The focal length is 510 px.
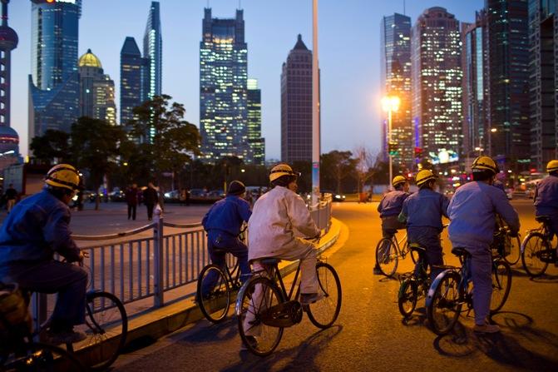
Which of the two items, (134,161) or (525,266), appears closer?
(525,266)

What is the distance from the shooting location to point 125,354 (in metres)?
5.47

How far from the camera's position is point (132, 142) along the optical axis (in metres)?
33.6

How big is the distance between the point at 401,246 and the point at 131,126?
26165 millimetres

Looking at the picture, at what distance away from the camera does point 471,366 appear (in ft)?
15.7

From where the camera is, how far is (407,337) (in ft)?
19.0

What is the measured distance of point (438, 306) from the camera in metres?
5.67

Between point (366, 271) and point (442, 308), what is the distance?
446 centimetres

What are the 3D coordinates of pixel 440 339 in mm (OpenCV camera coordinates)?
(1781, 1698, 5637)

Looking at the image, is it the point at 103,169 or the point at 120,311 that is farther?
the point at 103,169

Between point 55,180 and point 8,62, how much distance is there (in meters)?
17.1

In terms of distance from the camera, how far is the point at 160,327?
6.16 m

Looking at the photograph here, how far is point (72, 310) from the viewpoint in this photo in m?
4.50

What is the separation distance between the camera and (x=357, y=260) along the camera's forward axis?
1167cm

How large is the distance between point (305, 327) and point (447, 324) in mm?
1689

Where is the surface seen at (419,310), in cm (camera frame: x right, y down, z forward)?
(193, 171, 700)

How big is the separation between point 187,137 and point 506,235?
83.4ft

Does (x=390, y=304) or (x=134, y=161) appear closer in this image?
(x=390, y=304)

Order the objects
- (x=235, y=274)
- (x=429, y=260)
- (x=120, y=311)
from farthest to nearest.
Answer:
1. (x=235, y=274)
2. (x=429, y=260)
3. (x=120, y=311)

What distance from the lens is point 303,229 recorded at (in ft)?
17.8

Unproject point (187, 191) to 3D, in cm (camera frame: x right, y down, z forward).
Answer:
(-781, 50, 4362)

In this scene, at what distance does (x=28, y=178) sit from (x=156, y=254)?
3384cm

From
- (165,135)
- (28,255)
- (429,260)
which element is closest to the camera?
(28,255)
